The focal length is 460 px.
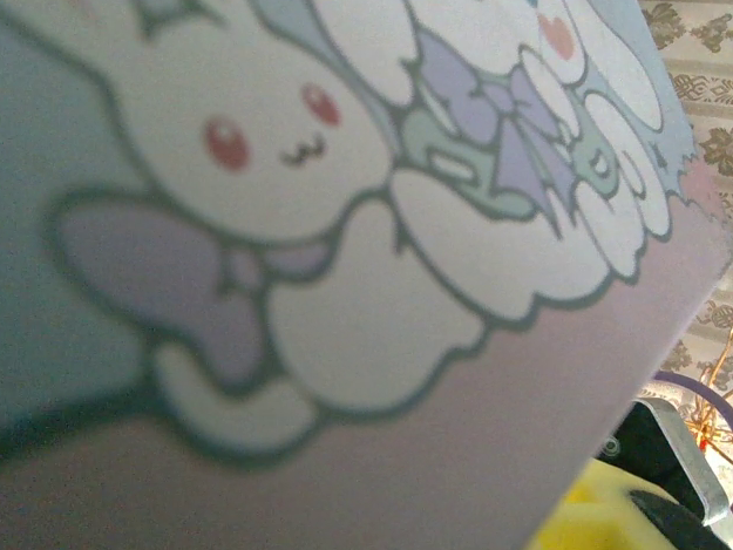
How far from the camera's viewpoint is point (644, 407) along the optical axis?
0.504ft

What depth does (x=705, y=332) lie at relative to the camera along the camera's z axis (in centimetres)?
58.5

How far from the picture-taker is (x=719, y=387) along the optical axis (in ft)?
1.895

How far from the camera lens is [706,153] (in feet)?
1.907

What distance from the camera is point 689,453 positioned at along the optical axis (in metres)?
0.153

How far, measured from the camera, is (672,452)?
0.479 ft

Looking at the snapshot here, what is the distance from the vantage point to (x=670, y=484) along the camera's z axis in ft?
0.478

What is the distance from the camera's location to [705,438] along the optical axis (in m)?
0.514

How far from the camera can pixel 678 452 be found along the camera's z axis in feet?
0.484
